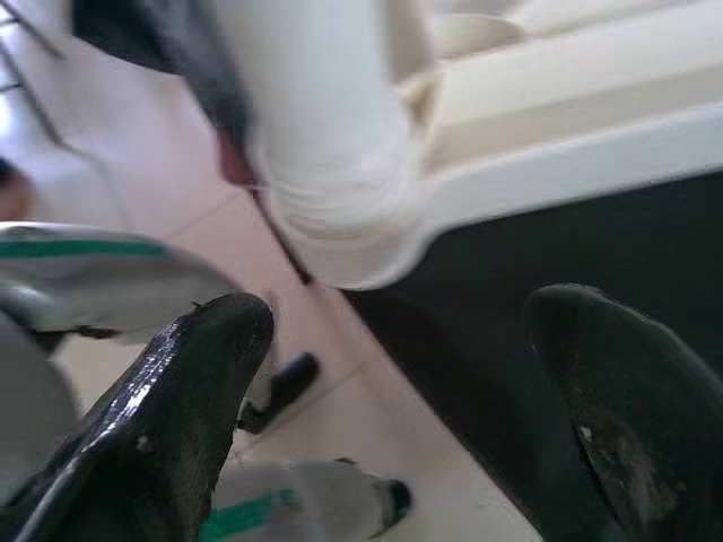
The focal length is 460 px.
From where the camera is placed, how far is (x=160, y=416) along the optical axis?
64mm

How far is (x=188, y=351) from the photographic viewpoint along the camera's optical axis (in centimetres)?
7.2

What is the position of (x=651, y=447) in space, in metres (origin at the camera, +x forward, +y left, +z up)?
(0.067, -0.042, -0.027)

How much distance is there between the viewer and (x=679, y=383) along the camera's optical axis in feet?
0.214

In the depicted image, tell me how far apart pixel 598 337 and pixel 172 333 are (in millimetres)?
72

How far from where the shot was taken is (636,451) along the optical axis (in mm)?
69

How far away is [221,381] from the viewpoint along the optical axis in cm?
7.8

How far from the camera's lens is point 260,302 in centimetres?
10.1

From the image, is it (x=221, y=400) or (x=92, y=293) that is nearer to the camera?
(x=221, y=400)

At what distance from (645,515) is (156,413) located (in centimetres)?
7.2

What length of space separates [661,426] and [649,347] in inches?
0.46

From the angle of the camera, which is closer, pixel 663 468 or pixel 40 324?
pixel 663 468

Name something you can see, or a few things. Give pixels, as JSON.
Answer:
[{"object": "pale tiled floor", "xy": [373, 418]}]

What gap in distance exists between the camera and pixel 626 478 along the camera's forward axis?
7.1 cm

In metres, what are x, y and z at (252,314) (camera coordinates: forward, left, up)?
(0.093, 0.022, -0.010)

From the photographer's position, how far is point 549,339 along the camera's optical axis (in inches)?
3.55
